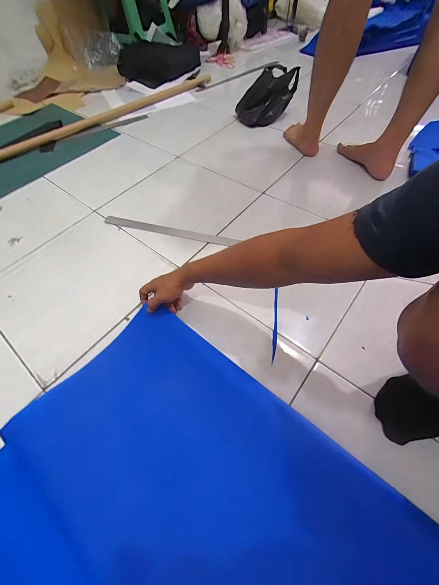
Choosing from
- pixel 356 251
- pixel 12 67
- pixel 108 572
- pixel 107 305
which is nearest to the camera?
pixel 356 251

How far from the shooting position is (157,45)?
1.34 meters

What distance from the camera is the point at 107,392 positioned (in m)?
0.47

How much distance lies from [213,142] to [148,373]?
89.5 cm

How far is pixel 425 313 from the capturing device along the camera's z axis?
0.20 m

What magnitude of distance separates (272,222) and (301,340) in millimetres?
355

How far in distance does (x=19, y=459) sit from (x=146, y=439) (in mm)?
206

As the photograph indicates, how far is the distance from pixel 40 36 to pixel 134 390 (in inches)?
75.59

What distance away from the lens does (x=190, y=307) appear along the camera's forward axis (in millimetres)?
573

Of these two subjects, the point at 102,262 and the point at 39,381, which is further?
the point at 102,262

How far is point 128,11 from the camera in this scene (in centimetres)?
132.4

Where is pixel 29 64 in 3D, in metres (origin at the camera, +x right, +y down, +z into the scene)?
(-1.044, -1.249, 1.301)

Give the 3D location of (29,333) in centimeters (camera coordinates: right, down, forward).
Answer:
(-45.3, 9.9, 56.5)

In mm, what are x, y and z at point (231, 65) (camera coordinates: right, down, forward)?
(70, -1387, 1459)

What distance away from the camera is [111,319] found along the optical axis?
57.8 centimetres

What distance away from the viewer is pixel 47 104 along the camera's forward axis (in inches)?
48.33

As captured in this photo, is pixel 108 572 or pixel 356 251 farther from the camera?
pixel 108 572

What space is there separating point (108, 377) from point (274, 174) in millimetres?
969

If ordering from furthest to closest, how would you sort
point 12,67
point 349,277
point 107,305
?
point 12,67 → point 107,305 → point 349,277

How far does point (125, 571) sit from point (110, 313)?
451mm

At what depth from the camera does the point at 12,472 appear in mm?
393

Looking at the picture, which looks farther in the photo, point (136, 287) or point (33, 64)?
point (33, 64)

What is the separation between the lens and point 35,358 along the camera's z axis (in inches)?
20.77
